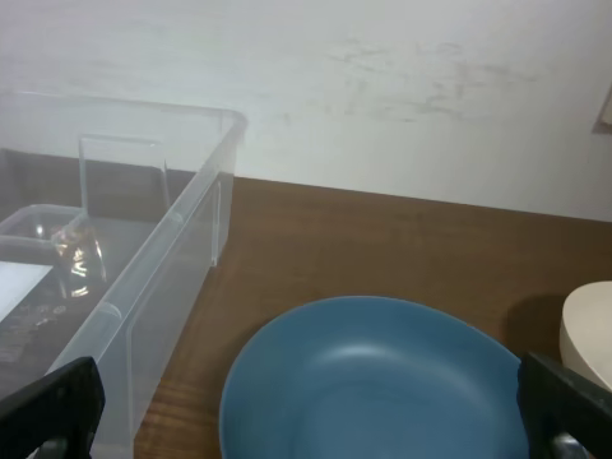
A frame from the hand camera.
distance from camera to pixel (254, 180)?
A: 1376 millimetres B: 629 millimetres
B
Which has the larger distance to the camera, pixel (97, 144) or pixel (490, 370)?
A: pixel (490, 370) B: pixel (97, 144)
B
Can you tell if pixel (195, 263) is closer to the camera than pixel (138, 325)?
A: Yes B: No
B
Q: distance between pixel (97, 144) and pixel (254, 180)?
A: 235 millimetres B: 429 millimetres
A
How far is pixel (320, 328) from me, looking through this camera?
A: 313 millimetres B: 610 millimetres C: 161 millimetres
A
How far would I have to move to get from pixel (195, 263) to pixel (490, 370) in a straight line?
A: 392 millimetres B: 233 millimetres
B
